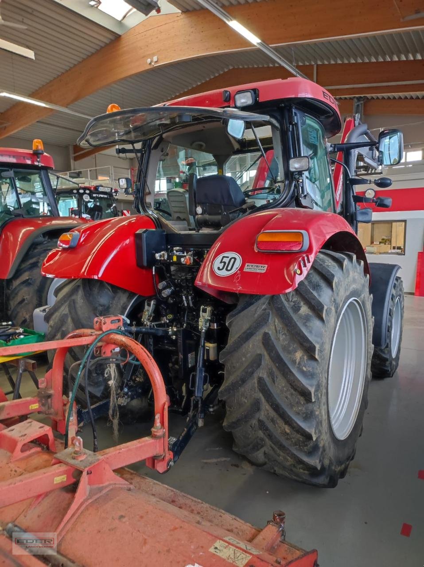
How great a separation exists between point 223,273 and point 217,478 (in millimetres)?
1158

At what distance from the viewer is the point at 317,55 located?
955 cm

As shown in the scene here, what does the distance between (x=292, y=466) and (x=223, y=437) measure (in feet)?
2.68

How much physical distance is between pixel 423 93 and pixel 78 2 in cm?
873

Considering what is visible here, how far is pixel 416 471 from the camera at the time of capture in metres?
2.19

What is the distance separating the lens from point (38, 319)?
3680 mm

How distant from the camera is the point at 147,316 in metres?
2.23

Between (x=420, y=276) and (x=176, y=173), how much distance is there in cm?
849

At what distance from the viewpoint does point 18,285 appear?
4.16 metres

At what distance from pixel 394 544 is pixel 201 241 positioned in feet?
5.41

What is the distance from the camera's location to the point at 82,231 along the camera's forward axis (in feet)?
7.95

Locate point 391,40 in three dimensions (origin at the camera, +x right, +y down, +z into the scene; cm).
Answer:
(365, -494, 812)

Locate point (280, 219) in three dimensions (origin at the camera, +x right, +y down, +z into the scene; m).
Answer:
(0.30, -0.28, 1.77)

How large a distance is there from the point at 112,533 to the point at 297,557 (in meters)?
0.54

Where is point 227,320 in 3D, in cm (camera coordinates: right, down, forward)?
(7, 17, 178)

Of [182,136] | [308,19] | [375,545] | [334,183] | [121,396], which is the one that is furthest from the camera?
[308,19]

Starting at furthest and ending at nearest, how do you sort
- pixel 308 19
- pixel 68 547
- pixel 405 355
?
1. pixel 308 19
2. pixel 405 355
3. pixel 68 547

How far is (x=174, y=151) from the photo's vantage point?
8.66 ft

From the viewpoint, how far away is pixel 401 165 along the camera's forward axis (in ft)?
36.9

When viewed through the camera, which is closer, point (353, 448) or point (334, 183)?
point (353, 448)

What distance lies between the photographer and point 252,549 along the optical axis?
1127 mm

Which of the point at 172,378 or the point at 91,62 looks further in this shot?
the point at 91,62
